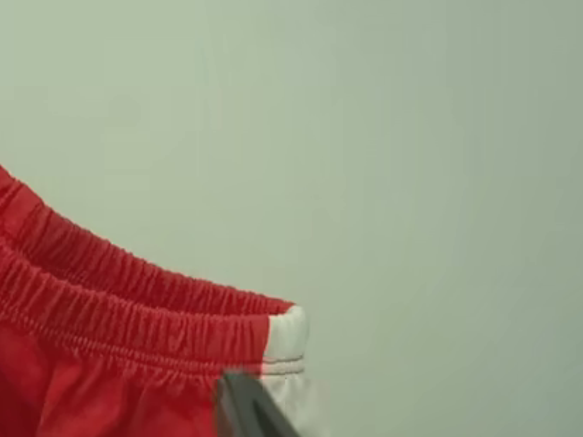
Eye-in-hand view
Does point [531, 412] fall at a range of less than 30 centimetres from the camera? No
